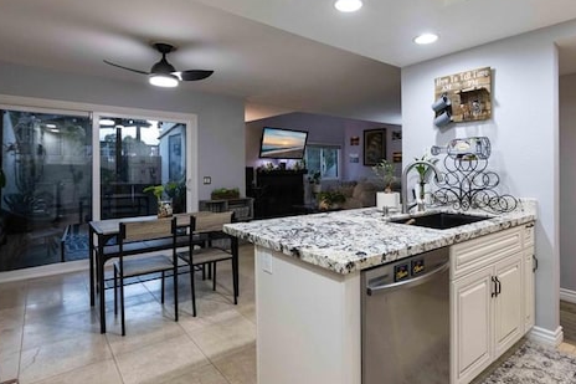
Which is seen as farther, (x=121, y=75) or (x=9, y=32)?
(x=121, y=75)

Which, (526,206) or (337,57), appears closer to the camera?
(526,206)

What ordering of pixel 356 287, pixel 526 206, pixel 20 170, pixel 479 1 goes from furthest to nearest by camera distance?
pixel 20 170 → pixel 526 206 → pixel 479 1 → pixel 356 287

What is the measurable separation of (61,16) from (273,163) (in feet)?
23.3

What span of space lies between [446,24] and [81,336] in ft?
11.3

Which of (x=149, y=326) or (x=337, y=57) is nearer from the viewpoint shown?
(x=149, y=326)

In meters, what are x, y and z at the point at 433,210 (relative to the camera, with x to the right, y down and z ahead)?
(1.14, 0.14, 2.63)

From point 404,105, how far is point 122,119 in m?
3.66

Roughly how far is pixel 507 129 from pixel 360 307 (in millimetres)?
2082

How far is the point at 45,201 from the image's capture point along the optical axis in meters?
4.34

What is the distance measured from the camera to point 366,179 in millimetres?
10245

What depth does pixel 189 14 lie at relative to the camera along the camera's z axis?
2.65 m

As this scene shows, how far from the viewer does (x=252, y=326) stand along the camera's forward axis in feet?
9.17

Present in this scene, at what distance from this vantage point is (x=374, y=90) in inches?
203

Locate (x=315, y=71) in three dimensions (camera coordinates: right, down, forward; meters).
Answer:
(0.35, -1.46, 4.18)

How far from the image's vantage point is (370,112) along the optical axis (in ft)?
22.9

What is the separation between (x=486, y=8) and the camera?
2.09 meters

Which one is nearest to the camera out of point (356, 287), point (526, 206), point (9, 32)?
point (356, 287)

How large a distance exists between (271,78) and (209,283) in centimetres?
266

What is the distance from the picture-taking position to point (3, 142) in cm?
407

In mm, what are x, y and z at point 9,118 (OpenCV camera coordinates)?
(-3183, -839, 4096)

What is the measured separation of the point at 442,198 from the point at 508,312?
110cm

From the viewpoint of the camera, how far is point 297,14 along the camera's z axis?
2148 millimetres
